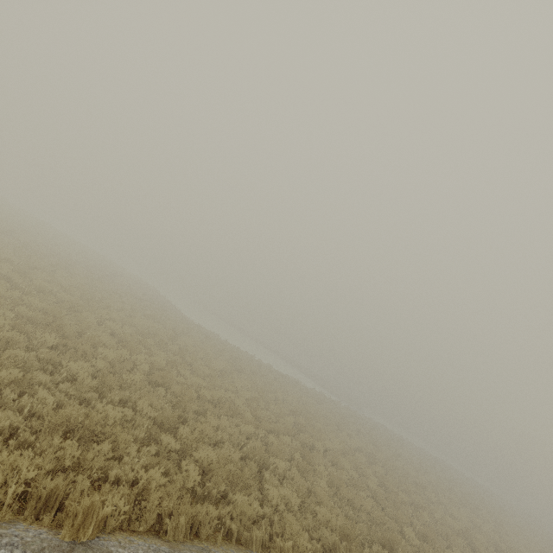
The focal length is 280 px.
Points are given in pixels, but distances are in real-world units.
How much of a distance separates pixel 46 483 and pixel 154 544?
73.6 inches

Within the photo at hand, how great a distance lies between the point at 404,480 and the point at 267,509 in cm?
1481

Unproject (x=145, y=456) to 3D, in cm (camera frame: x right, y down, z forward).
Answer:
(-284, 391, 600)

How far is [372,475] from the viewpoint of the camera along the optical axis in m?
13.7

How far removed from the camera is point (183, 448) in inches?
286

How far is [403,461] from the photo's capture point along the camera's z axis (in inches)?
928

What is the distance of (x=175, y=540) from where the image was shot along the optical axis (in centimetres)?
470

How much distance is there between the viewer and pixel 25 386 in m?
6.20

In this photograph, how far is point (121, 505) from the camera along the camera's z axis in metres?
4.37

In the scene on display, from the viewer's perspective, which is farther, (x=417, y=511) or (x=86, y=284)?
(x=86, y=284)

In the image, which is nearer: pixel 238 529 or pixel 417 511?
pixel 238 529

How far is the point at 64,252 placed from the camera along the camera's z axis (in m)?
25.9

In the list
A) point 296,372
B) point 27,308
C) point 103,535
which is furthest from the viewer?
point 296,372

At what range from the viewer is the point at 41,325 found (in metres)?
9.27

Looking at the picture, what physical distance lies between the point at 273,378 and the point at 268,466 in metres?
17.3

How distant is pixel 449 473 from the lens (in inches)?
1185

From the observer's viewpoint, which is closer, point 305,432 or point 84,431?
point 84,431

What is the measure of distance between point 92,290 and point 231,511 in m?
17.1

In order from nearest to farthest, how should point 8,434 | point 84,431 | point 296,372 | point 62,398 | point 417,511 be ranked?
point 8,434, point 84,431, point 62,398, point 417,511, point 296,372

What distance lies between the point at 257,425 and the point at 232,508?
19.3 feet

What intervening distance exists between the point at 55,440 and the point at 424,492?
2121 cm
